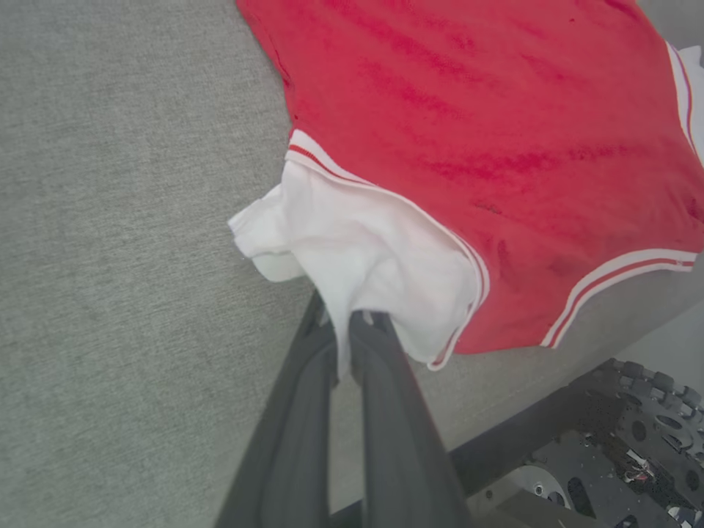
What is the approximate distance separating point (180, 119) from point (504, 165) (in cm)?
18.0

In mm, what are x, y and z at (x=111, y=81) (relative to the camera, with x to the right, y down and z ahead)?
(-120, -91, 174)

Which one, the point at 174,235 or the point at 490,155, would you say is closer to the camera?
the point at 174,235

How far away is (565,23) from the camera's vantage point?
244mm

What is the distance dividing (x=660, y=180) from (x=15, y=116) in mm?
383

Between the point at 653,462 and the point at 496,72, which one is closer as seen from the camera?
the point at 496,72

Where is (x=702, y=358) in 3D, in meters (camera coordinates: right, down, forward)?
(0.731, 0.198, 0.706)

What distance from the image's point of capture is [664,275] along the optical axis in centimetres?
25.0

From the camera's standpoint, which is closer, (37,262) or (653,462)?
(37,262)

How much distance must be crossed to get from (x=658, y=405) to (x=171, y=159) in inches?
23.24

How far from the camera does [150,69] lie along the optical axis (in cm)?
18.0

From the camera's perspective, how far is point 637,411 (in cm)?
43.8

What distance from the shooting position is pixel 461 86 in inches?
8.40

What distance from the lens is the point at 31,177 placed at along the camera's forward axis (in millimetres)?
157

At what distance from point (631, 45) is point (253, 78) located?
11.22 inches

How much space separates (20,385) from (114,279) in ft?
0.178

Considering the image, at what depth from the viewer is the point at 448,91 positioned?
0.211 meters

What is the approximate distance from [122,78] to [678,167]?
361 mm

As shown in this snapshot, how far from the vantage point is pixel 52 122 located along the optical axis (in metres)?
0.164

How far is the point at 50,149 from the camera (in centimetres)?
16.1

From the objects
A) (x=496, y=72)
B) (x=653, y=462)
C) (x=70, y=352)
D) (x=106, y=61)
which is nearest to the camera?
(x=70, y=352)

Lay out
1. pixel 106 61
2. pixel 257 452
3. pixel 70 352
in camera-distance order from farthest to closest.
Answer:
pixel 106 61, pixel 70 352, pixel 257 452

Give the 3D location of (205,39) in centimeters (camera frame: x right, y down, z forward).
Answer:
(-8.0, -12.2, 19.1)
